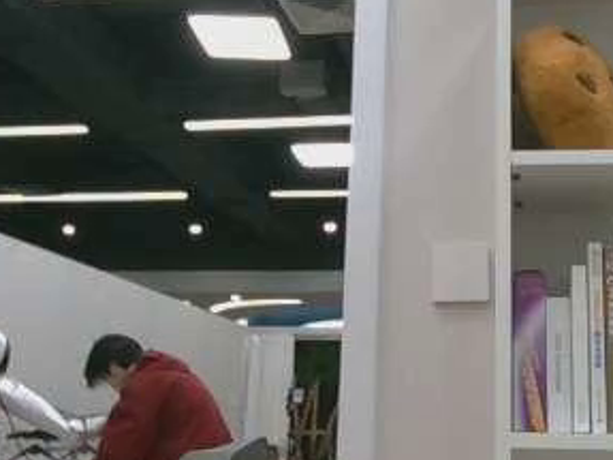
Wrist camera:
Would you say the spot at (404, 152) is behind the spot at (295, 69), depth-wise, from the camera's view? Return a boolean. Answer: False
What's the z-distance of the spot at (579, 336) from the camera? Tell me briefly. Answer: It's 1.01 m away.
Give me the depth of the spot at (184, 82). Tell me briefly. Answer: Roughly 7.06 m from the viewpoint.
